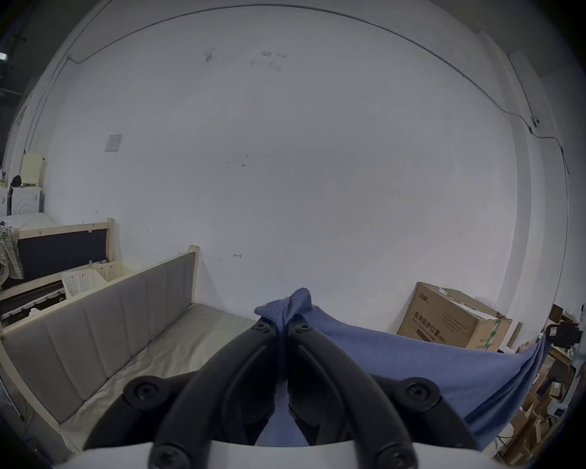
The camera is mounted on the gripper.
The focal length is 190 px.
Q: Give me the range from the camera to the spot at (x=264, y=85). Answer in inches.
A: 40 inches
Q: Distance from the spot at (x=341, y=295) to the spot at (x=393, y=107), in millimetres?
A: 1338 millimetres
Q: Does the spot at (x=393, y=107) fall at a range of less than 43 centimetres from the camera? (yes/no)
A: No
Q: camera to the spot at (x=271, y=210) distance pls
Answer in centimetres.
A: 110 centimetres
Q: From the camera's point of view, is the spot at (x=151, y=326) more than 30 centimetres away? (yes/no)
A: Yes
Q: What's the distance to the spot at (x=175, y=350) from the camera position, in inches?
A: 26 inches
